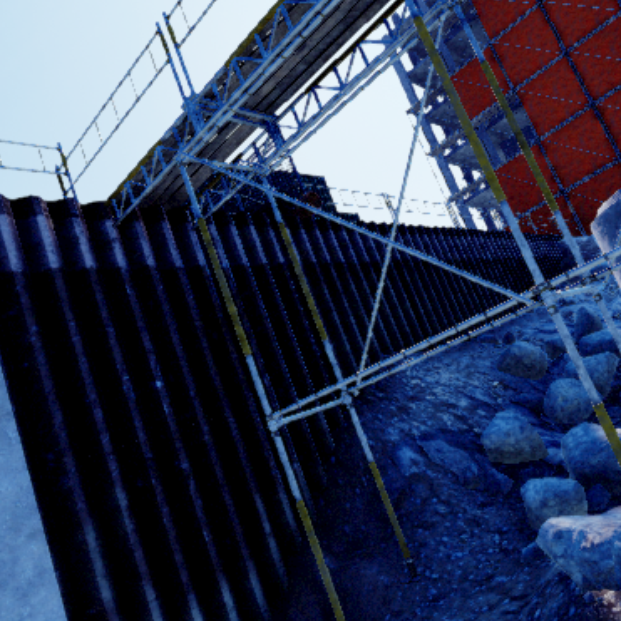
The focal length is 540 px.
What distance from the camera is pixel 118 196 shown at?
9.59 meters

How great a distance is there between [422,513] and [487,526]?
3.86ft

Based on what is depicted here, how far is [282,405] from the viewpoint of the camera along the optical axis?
1038 cm

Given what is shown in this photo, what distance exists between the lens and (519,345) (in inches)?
484

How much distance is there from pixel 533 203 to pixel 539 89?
24.9ft

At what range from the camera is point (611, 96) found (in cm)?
3060

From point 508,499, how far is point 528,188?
31235 millimetres

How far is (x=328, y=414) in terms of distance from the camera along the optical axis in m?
11.0

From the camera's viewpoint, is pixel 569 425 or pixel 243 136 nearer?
pixel 243 136

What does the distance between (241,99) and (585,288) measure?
15.6 feet

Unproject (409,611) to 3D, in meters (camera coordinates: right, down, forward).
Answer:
(1.36, 3.99, 7.06)

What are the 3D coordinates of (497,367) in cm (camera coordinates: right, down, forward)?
(481, 144, 1301)

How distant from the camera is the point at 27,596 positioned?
3.59 meters

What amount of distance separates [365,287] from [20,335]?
7603 millimetres

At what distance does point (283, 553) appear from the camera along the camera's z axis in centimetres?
915

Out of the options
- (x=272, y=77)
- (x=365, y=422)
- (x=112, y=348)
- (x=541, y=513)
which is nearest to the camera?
(x=541, y=513)

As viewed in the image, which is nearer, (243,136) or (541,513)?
(541,513)

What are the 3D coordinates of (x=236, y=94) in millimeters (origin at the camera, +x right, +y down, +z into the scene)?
(-871, -2749, 6988)

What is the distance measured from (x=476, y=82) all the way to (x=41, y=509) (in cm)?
3830

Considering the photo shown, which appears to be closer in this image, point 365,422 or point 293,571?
point 293,571

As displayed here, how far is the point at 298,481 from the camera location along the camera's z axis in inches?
384

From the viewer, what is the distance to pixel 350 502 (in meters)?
9.71

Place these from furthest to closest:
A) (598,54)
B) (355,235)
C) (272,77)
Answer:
(598,54) → (355,235) → (272,77)
